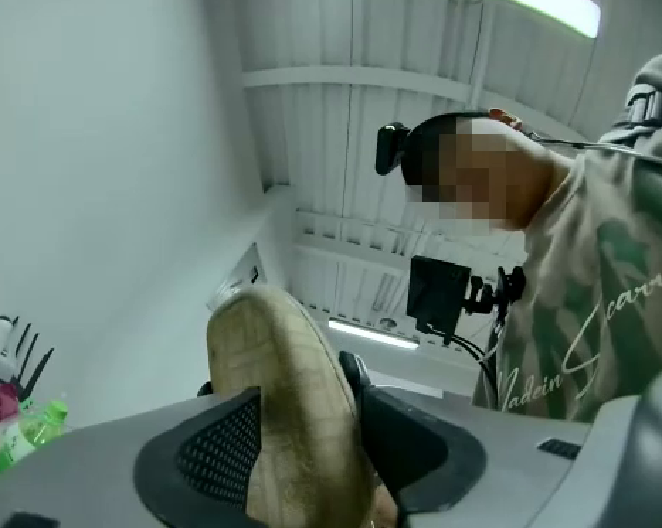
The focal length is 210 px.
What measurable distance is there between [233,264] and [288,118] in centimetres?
122.4

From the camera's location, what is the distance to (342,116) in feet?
4.709

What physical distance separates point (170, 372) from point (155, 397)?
0.162 meters

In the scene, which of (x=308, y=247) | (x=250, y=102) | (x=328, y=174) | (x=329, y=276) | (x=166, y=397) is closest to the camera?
(x=166, y=397)

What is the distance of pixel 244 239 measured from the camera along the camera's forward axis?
144.3 cm

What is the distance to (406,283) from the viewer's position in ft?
8.131

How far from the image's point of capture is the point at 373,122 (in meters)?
1.409

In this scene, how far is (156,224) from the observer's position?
2.980ft

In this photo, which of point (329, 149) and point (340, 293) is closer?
point (329, 149)

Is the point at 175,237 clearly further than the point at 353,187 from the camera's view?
No

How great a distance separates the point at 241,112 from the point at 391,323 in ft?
8.134

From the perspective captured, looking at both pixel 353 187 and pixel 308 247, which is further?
pixel 308 247

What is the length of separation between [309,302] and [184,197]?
268.0cm

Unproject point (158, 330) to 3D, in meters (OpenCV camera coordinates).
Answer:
(-0.923, 0.345, 0.901)

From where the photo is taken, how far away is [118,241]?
0.715m

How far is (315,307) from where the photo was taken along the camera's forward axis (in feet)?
11.663

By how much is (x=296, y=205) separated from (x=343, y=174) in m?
0.613

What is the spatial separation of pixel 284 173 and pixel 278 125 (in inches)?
17.48

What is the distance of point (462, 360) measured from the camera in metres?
3.200

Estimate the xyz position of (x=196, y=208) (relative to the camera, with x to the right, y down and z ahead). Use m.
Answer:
(-0.818, -0.357, 1.160)

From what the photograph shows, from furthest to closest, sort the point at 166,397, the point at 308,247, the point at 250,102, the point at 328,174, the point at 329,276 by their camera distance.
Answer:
the point at 329,276 > the point at 308,247 > the point at 328,174 > the point at 250,102 > the point at 166,397

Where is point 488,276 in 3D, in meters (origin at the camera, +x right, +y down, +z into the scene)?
(1.641, 0.104, 1.997)

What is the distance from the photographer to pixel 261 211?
1.692m
